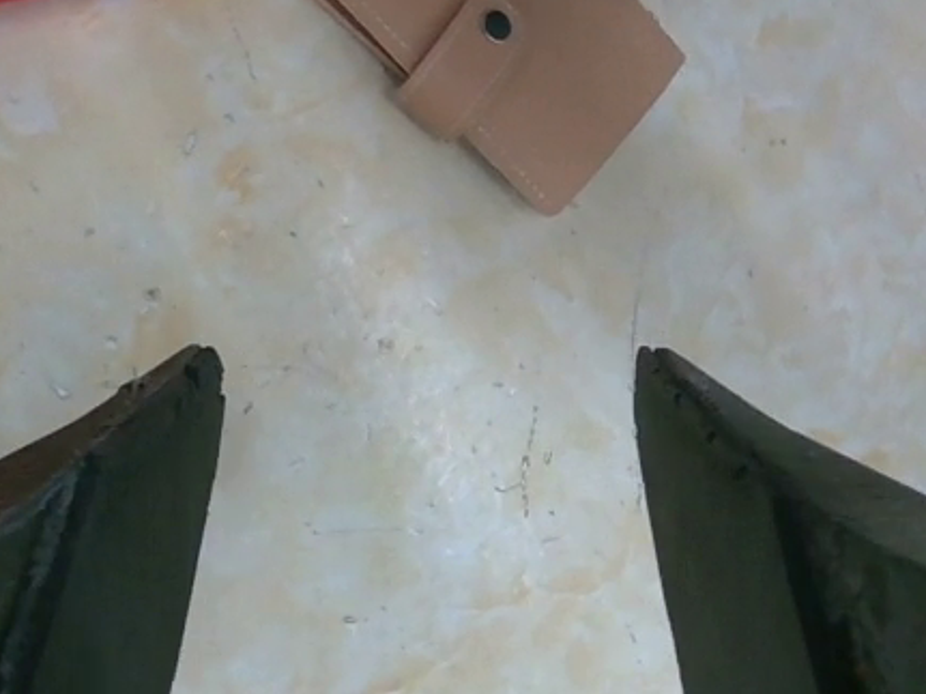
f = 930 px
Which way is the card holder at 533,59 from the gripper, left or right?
Right.
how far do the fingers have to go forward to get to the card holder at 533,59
14.1 cm.
